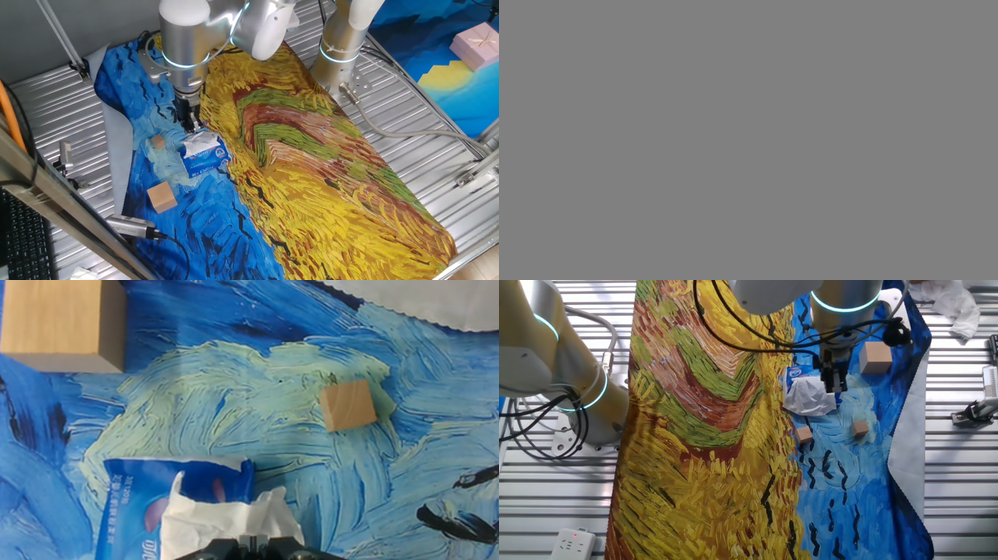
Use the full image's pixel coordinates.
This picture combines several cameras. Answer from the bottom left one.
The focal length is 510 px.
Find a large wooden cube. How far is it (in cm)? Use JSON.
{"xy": [64, 313], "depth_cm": 30.6}
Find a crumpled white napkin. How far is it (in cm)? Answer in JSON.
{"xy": [225, 524], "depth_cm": 29.0}
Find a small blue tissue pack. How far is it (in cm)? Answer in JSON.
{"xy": [129, 527], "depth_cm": 29.7}
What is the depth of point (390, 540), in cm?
34.7
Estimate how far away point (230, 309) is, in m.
0.37
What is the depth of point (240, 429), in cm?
35.5
